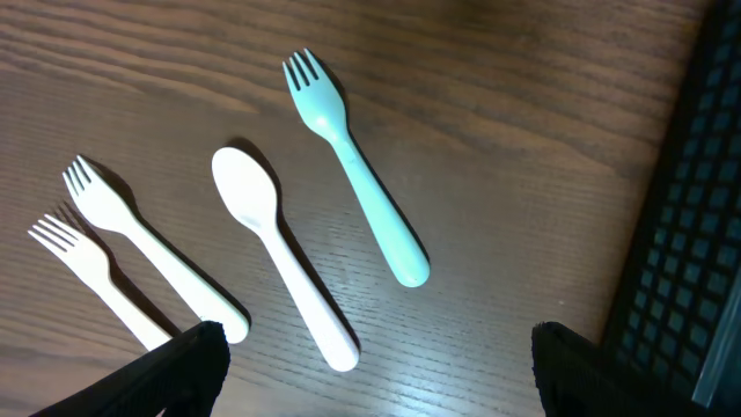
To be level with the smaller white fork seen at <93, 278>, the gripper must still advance 131 mm.
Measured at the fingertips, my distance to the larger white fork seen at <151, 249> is 207 mm.
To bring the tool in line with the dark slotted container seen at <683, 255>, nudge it right.
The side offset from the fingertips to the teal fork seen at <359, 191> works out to 8 mm to the left.
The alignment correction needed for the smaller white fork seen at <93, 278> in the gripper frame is 186 mm to the left and 78 mm down.
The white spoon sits 154 mm from the gripper's fingertips.
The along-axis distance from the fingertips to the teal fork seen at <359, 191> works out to 141 mm.
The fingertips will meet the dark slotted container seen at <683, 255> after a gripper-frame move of 159 mm to the right, 33 mm down and 91 mm forward.
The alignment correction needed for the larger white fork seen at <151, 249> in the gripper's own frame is 145 mm to the left and 59 mm down.
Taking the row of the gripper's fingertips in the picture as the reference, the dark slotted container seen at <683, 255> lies above it.
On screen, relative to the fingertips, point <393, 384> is lower.
